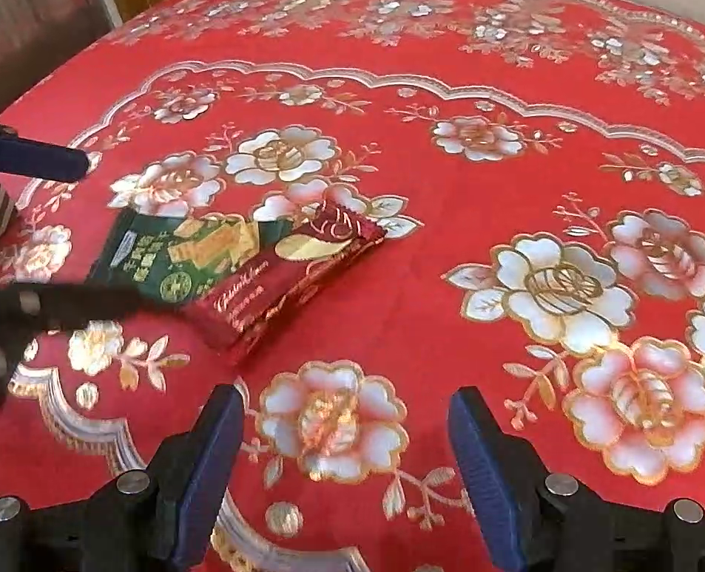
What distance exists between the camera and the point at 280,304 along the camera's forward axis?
0.17 meters

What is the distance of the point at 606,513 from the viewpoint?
65 mm

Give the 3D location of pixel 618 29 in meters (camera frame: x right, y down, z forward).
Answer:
(0.244, -0.234, 0.316)

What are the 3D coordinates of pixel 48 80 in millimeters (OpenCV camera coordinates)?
(-355, -241, 407)

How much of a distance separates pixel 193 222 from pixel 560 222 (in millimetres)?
168

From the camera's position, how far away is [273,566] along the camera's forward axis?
12.1 cm

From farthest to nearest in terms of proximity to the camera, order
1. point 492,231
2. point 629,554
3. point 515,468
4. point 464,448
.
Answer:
point 492,231, point 464,448, point 515,468, point 629,554

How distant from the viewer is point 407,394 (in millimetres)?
152

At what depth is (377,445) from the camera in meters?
0.14

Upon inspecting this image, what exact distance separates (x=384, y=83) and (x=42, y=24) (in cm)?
66.8

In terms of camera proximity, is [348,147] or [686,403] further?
[348,147]

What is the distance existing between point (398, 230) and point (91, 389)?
149mm

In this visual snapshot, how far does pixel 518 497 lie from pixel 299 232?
0.451 feet

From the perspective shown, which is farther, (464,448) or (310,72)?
(310,72)

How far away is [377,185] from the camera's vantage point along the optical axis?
21.5 cm

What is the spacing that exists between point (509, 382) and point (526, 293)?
0.04 meters

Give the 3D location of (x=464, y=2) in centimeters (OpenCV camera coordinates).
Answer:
(10.7, -26.8, 36.1)

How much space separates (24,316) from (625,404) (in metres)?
0.20

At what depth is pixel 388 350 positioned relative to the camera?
0.16 m

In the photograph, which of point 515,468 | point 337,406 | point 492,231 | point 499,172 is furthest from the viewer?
point 499,172

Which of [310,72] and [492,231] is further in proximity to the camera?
[310,72]

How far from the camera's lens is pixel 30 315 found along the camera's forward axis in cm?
11.3

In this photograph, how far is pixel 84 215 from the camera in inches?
9.19
